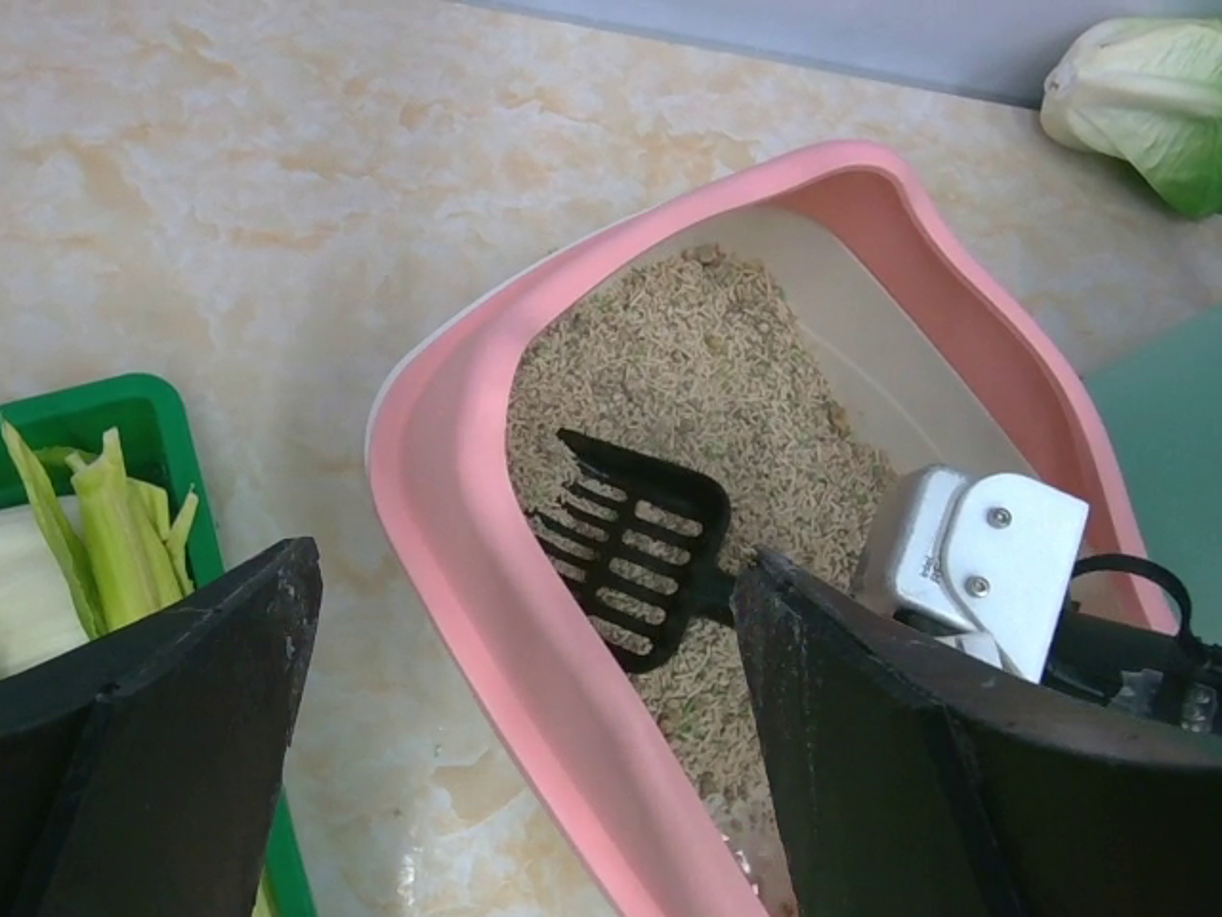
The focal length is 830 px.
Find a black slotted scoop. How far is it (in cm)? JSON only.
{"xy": [632, 543], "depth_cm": 40.8}
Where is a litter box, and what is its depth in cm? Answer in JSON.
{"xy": [959, 390], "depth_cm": 40.0}
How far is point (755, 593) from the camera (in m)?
0.135
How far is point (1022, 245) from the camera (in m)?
0.535
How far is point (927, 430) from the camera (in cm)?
42.9
